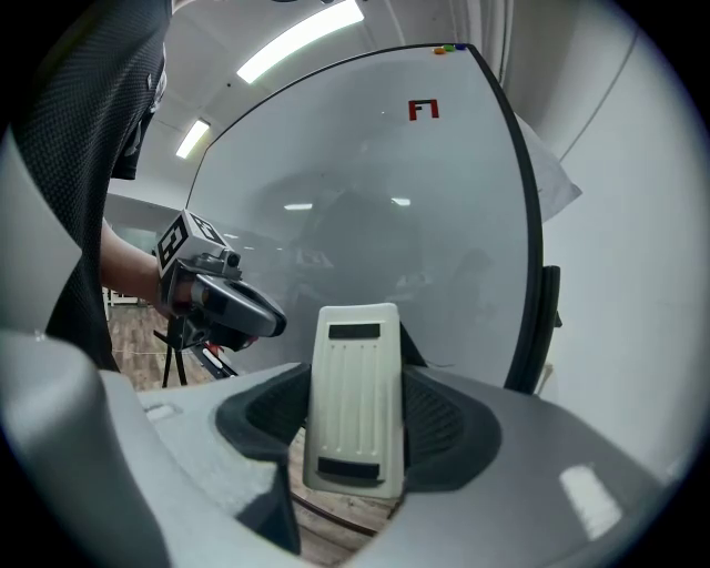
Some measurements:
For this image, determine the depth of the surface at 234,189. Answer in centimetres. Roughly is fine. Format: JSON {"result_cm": 38}
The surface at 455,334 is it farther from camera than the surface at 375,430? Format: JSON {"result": true}
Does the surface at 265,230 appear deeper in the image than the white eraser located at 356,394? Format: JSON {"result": true}
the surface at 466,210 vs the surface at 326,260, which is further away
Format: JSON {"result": "surface at 326,260"}
